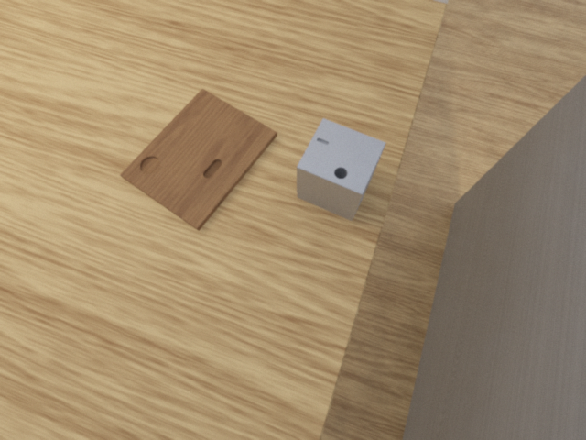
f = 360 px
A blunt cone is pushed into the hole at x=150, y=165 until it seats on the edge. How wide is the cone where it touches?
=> Approximately 1.0 inches.
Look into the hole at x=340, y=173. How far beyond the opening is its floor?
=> Approximately 0.9 inches.
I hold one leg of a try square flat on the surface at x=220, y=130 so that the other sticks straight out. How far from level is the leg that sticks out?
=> Approximately 90°.
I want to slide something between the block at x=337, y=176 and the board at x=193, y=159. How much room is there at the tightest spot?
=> Approximately 2.5 inches.
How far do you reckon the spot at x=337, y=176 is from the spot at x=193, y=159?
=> Approximately 7.5 inches.
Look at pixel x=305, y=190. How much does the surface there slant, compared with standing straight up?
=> Approximately 0°.
